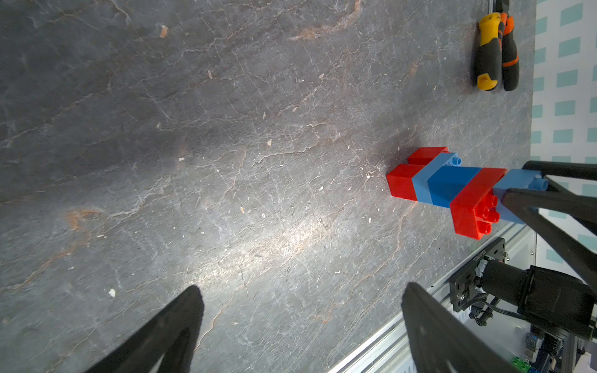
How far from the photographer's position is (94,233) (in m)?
0.15

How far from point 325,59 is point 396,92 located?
11.6cm

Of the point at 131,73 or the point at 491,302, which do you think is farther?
the point at 491,302

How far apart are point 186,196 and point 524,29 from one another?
27.85 inches

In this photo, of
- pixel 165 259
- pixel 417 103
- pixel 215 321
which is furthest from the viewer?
pixel 417 103

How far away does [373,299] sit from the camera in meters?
0.30

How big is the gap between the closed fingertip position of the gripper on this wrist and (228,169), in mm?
129

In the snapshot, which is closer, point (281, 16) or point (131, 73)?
point (131, 73)

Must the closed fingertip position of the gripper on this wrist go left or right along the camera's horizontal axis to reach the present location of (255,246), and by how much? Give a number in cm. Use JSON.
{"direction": "left", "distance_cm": 4.5}

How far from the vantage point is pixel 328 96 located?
0.23 metres

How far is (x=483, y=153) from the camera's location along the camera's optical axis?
0.40 m

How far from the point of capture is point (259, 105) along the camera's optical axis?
0.643 feet

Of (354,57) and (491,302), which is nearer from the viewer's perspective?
(354,57)

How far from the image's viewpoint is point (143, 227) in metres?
0.16

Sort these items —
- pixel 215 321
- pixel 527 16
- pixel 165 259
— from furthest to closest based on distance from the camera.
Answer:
1. pixel 527 16
2. pixel 215 321
3. pixel 165 259

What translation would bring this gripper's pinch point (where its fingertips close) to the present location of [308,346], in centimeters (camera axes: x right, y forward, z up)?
(1.0, 15.4, -13.5)

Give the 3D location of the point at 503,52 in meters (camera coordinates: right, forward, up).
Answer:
(0.380, 0.388, 0.225)

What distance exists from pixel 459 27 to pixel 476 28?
0.174 ft

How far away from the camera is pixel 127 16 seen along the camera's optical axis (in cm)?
14.7

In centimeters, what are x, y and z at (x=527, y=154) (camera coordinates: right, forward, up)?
(55.8, 50.9, 6.1)

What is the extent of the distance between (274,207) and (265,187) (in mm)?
22

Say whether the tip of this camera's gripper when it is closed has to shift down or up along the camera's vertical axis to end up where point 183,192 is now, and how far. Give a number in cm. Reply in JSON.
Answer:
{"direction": "up", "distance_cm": 4.2}

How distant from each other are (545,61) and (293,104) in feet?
2.26

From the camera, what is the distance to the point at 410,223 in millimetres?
318

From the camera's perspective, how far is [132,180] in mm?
158

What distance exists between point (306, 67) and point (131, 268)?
229 mm

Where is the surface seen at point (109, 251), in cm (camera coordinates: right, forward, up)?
(-14.2, 15.5, -5.0)
